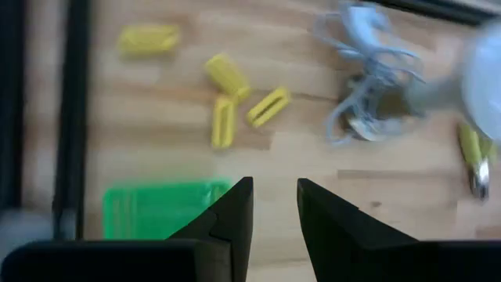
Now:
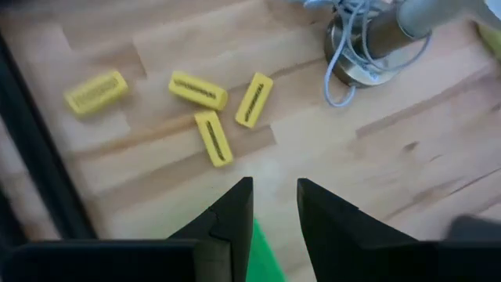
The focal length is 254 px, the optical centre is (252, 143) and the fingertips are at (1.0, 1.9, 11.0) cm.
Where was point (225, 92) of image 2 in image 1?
[248, 90]
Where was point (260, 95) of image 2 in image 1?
[275, 105]
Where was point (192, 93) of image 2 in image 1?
[220, 78]
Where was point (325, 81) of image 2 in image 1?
[330, 119]
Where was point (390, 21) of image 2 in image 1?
[398, 94]
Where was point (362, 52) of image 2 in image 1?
[366, 109]
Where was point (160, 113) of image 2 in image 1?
[187, 81]
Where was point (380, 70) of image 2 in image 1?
[375, 130]
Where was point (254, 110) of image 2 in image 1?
[263, 115]
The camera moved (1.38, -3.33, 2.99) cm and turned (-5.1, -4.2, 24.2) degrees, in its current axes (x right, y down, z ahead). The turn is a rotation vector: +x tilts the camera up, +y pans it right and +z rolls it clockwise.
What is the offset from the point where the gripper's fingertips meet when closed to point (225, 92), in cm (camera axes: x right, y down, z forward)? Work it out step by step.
Same point in image 1: (248, 90)
Lens distortion: small
Without the rotation = (248, 90) rotated by (5.1, 4.2, -24.2) degrees = (240, 69)
Shift in y = 69 - 92 = -23 px
Pixels from centre = 69 - 143 = -74 px
Depth = (focal length * move down - pixels from centre * move ahead) / shift = (254 * (-3.33) - (-74) * 2.99) / (-23) = (-845.82 - (-221.26)) / (-23) = -624.56 / (-23) = 27.2 cm
Right of the camera = (x - centre x) * depth / focal length = (225 - 252) * 27.2 / 254 = -2.9 cm
Down from the camera = (y - centre y) * depth / focal length = (92 - 143) * 27.2 / 254 = -5.5 cm
From the fingertips = (right, down, depth) - fingertips = (-2.9, -5.5, 27.2) - (1.0, 1.9, 11.0) = (-3.9, -7.4, 16.2) cm
Is that point where the fingertips would close? no
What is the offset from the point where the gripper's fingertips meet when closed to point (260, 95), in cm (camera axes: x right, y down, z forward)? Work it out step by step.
Same point in image 1: (275, 105)
Lens distortion: small
Without the rotation = (275, 105) rotated by (5.1, 4.2, -24.2) degrees = (271, 72)
Shift in y = 72 - 95 = -23 px
Pixels from centre = 72 - 143 = -71 px
Depth = (focal length * move down - pixels from centre * move ahead) / shift = (254 * (-3.33) - (-71) * 2.99) / (-23) = (-845.82 - (-212.29)) / (-23) = -633.53 / (-23) = 27.5 cm
Right of the camera = (x - centre x) * depth / focal length = (260 - 252) * 27.5 / 254 = 0.9 cm
Down from the camera = (y - centre y) * depth / focal length = (95 - 143) * 27.5 / 254 = -5.2 cm
From the fingertips = (right, down, depth) - fingertips = (0.9, -5.2, 27.5) - (1.0, 1.9, 11.0) = (-0.1, -7.1, 16.5) cm
Is that point where the fingertips would close? no
